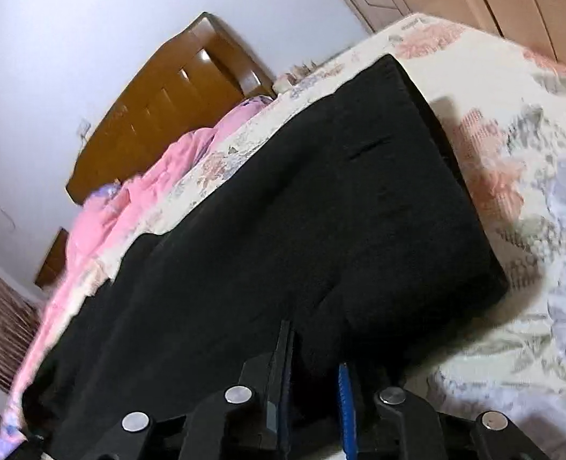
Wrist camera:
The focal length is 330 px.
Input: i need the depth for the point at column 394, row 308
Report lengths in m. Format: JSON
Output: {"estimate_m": 0.096}
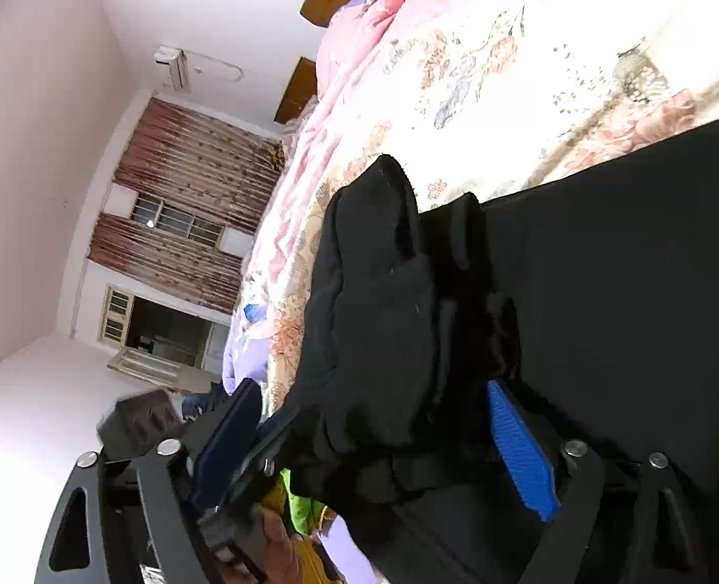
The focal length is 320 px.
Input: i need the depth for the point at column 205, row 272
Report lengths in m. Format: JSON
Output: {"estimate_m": 3.586}
